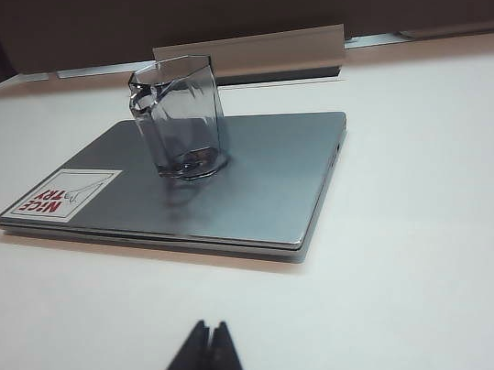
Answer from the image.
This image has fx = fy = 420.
The forward offset of the white sticker at 56,201 from the gripper's fingertips along the gripper's axis is 11.4 inches.
The remaining forward travel before the fingers are even with the laptop at 256,210 is 8.7 inches.
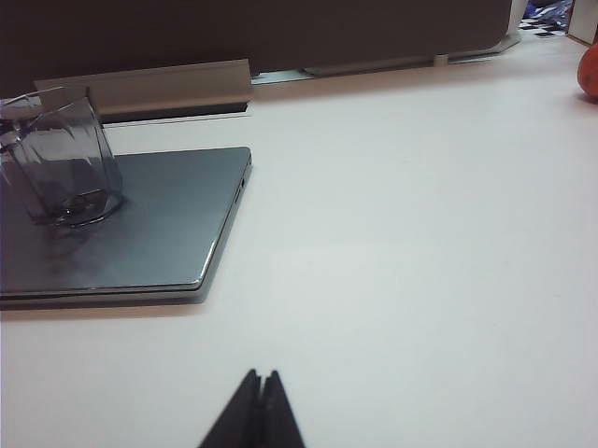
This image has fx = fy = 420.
The forward offset of the laptop at 152,254 from the gripper's fingertips along the gripper's axis is 8.1 inches.
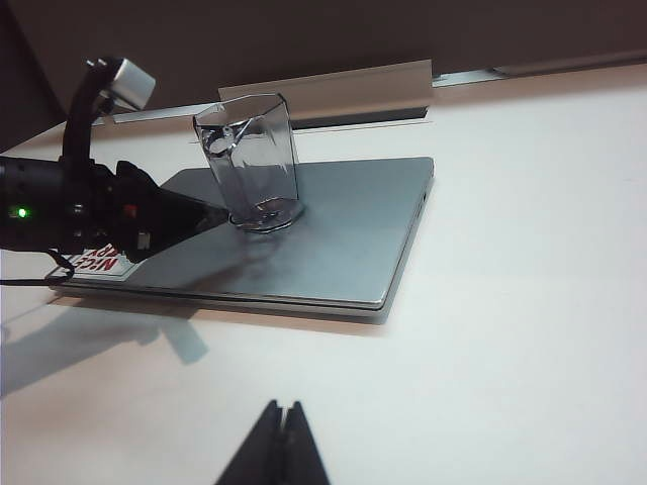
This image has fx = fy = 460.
The forward offset of the cup at 246,138 from the gripper's fingertips along the gripper's axis is 10.9 inches.
